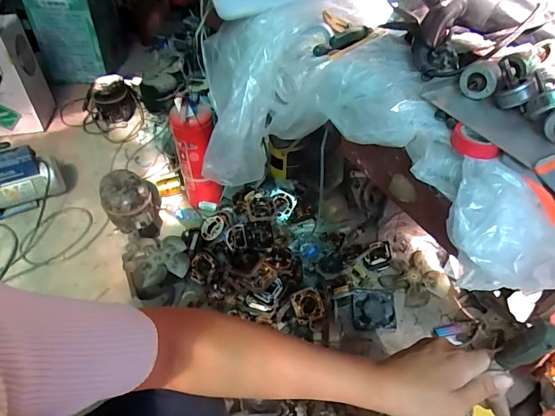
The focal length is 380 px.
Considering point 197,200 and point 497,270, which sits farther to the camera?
point 197,200

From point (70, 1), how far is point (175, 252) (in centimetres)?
117.6

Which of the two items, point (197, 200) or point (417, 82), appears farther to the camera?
point (197, 200)

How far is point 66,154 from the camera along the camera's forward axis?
1.495m

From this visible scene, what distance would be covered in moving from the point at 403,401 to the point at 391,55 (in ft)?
1.494

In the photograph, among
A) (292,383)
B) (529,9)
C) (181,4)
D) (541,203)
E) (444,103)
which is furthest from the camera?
(181,4)

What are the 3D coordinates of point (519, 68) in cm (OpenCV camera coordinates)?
(30.3, -17.5, 49.2)

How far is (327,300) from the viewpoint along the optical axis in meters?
1.056

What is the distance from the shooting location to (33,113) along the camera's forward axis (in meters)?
1.511

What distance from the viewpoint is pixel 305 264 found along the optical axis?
110.3 cm

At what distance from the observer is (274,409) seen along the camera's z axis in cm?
79.9

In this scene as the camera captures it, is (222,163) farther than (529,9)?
Yes

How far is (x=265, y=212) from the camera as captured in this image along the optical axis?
1.137 meters

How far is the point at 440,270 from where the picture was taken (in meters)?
1.120

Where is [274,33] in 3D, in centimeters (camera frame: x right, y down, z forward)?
(-0.7, -31.9, 70.1)

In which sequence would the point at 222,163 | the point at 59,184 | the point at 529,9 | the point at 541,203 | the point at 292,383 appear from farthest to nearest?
the point at 59,184 → the point at 222,163 → the point at 529,9 → the point at 541,203 → the point at 292,383

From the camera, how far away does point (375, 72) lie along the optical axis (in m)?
0.535

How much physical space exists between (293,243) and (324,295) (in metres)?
0.184

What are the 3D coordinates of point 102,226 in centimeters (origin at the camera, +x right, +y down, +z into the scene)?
(-57.6, 6.0, 124.4)

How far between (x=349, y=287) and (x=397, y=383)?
0.731 meters

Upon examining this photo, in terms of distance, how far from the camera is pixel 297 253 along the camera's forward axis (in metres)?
1.140

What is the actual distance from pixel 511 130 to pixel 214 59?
26.91 inches

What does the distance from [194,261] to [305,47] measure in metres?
0.688
